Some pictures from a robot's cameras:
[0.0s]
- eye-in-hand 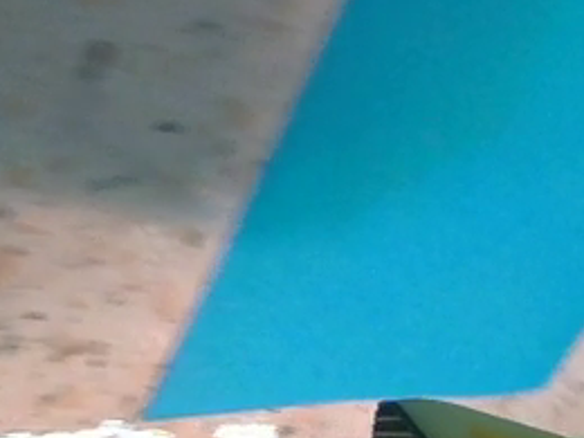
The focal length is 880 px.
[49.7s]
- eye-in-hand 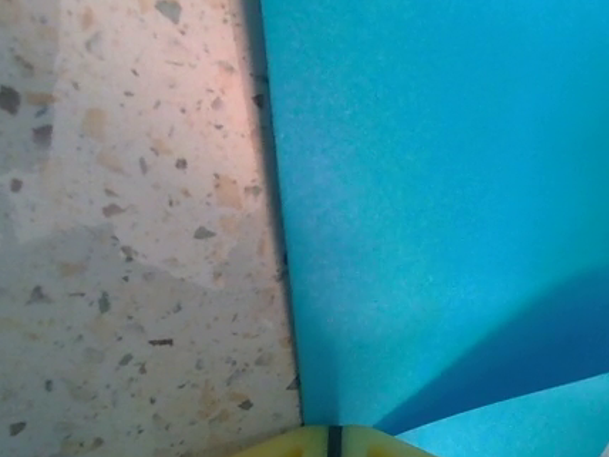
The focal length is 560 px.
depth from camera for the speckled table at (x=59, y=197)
That's 6.2 cm.

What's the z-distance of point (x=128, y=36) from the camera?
The camera is 6.2 cm from point (x=128, y=36).

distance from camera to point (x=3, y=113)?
It's about 5.7 cm away.

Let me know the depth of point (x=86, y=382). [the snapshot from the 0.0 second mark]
10.6 cm, roughly.

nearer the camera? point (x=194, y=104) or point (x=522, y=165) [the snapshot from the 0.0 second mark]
Pretty sure it's point (x=194, y=104).

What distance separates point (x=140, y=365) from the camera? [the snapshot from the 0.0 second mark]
Roughly 11.0 cm from the viewpoint.

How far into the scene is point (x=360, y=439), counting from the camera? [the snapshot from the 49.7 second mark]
Around 8.2 cm.

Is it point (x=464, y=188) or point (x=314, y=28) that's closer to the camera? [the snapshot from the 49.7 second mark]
Closer: point (x=314, y=28)

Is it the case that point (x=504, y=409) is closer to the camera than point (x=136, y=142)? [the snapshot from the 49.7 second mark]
Nope.

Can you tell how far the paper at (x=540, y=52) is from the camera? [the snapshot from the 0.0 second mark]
Around 12.0 cm.

